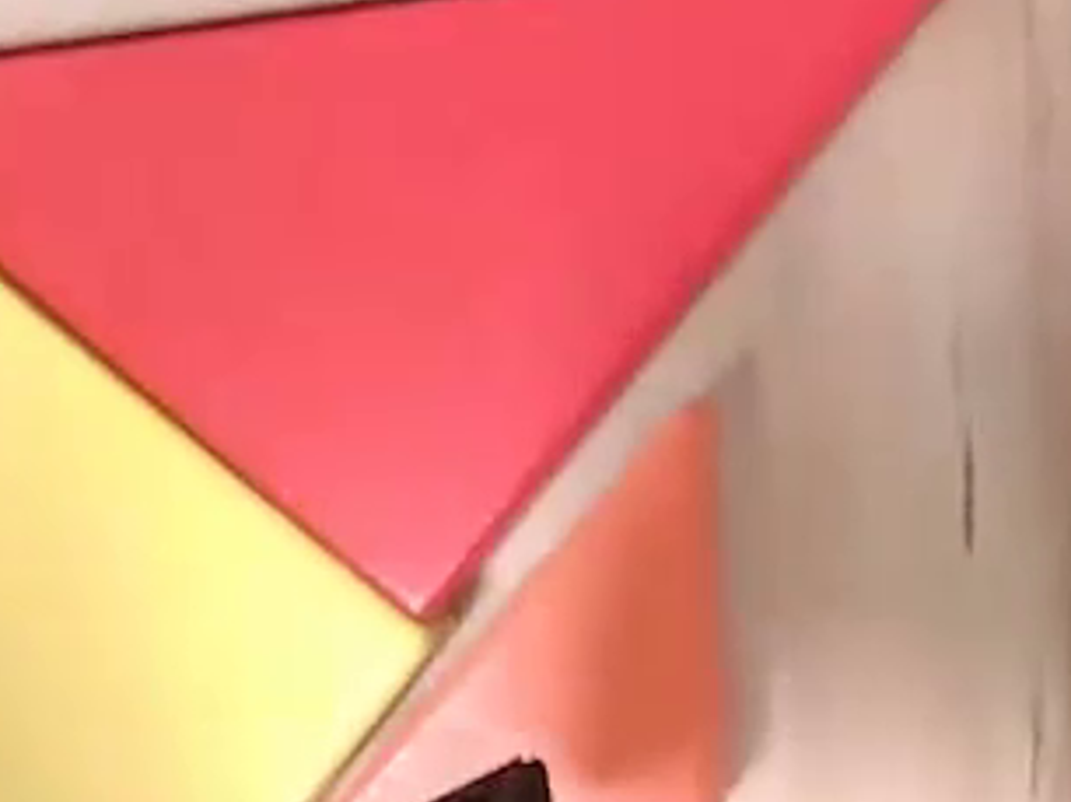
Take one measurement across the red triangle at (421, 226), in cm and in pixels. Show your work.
Actual size ≈ 4.9 cm
Edge pixels: (390, 1), (471, 581)
Apparent size = √((471 − 390)² + (581 − 1)²) = 586 px
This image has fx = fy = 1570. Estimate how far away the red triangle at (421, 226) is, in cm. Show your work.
Distance from the camera = focal length × actual size ÷ apparent size = 1570 × 4.9 ÷ 586 = 13.1 cm
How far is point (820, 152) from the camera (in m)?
0.13
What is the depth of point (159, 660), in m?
0.15
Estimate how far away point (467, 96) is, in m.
0.13
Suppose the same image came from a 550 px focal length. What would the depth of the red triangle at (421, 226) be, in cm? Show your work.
Distance from the camera = focal length × actual size ÷ apparent size = 550 × 4.9 ÷ 586 = 4.6 cm
